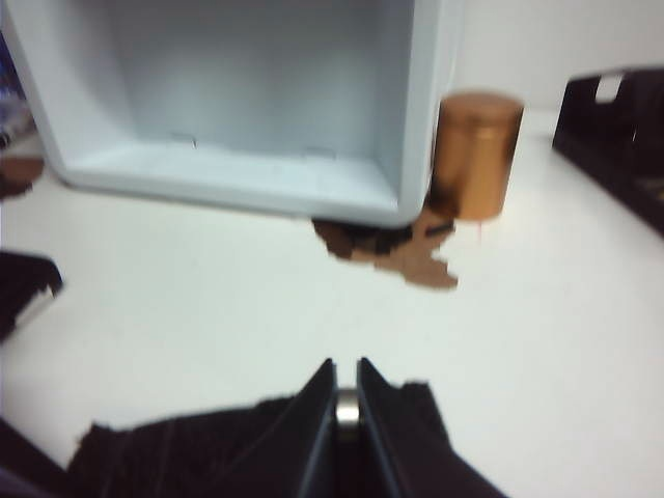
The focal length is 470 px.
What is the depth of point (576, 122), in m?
0.34
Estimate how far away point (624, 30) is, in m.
0.40
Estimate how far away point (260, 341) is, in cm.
20.9
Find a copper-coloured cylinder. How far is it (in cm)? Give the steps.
Position in the image: (478, 123)
Edge pixels: (459, 219), (484, 94)
Size in the image = sqrt((484 - 459)**2 + (219 - 94)**2) = 127 px
True size ~ 7.3 cm
Distance from the camera = focal length * true size / size in the image = 470 * 7.3 / 127 = 27.0 cm
